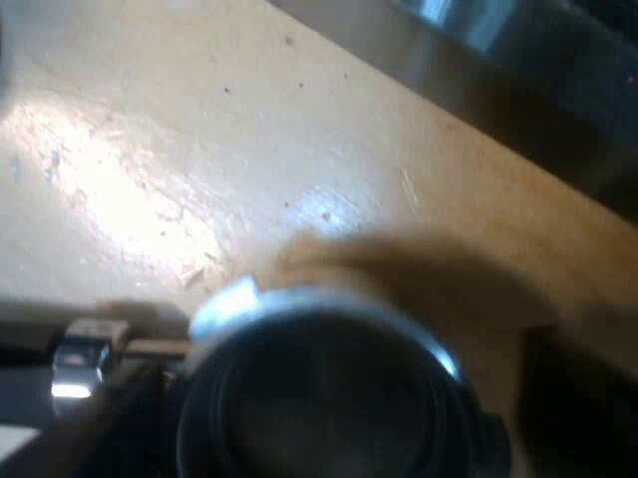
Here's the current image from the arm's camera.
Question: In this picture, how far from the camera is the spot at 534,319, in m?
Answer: Its depth is about 0.140 meters.

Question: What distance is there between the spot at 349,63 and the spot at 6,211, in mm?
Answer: roughly 92 millimeters

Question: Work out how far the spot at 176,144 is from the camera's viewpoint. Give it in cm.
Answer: It's about 14.4 centimeters away.

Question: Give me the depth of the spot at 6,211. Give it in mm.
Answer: 153 millimeters from the camera.

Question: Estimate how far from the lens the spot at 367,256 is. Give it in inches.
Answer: Somewhere near 5.6 inches.

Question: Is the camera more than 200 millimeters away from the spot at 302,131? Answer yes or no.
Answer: No

